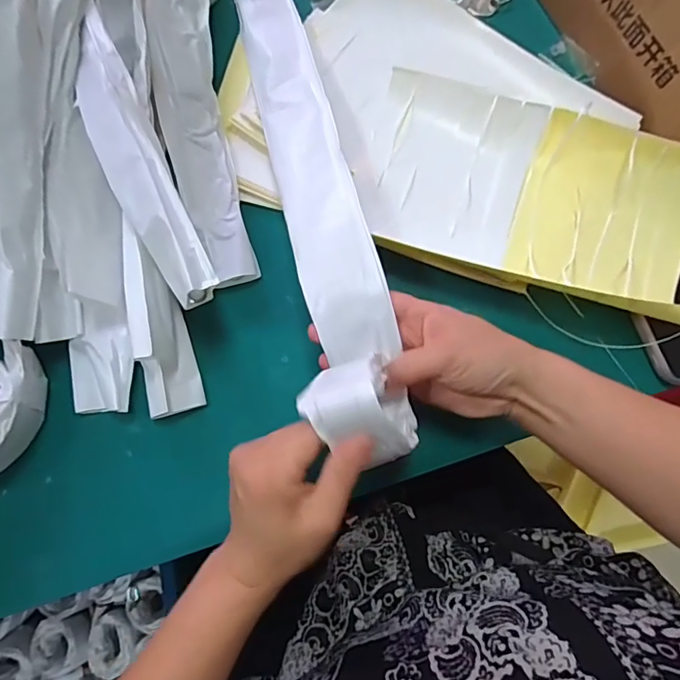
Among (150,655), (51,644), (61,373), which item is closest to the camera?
(150,655)

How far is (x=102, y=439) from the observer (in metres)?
0.382

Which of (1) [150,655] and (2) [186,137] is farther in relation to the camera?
(2) [186,137]

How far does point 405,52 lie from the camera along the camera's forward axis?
1.489 ft

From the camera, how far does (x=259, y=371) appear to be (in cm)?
39.2

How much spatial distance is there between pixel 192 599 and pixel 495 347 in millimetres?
244

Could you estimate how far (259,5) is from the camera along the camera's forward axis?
46.9 cm

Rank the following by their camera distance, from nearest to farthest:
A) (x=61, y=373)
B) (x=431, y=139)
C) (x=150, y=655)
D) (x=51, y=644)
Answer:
(x=150, y=655) → (x=61, y=373) → (x=431, y=139) → (x=51, y=644)

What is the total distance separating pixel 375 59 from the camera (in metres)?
0.457

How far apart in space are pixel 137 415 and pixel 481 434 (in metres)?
0.262

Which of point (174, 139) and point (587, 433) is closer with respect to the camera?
point (587, 433)

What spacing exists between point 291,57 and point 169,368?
11.15 inches

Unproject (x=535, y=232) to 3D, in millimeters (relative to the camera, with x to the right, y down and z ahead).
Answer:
(160, -87, 415)

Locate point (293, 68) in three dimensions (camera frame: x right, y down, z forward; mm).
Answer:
(-39, -228, 434)

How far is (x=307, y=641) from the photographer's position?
41.2cm

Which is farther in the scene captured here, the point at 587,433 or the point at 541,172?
the point at 541,172

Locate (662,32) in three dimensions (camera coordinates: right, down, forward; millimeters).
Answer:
(257, -245, 410)

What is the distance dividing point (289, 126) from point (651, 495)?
1.207 ft

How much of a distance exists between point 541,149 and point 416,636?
0.375 metres

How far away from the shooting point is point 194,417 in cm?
39.0

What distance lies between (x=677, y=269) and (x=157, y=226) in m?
0.401

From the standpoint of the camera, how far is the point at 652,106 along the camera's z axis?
433 millimetres

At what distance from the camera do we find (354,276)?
34.5 cm
